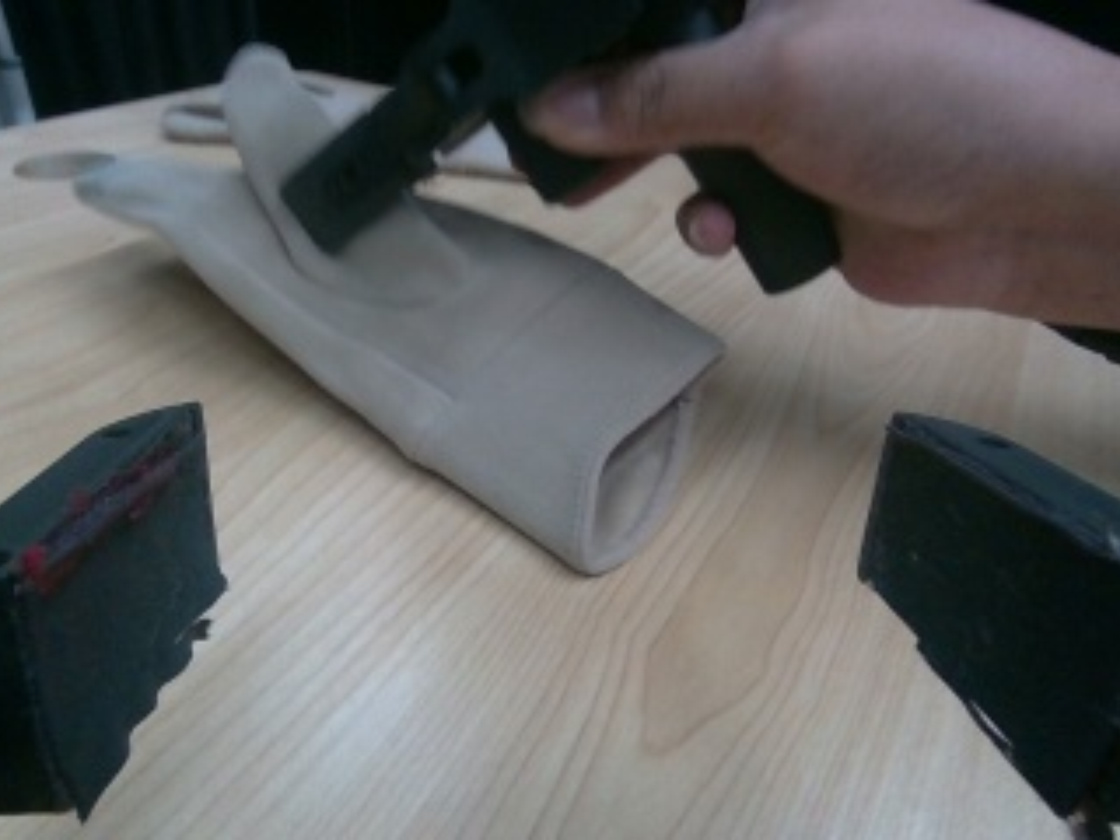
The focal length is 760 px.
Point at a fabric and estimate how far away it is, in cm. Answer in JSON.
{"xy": [491, 344], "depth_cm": 20.4}
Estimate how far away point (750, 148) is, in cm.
18.8
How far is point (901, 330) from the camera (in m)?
0.287
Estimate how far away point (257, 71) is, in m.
0.223
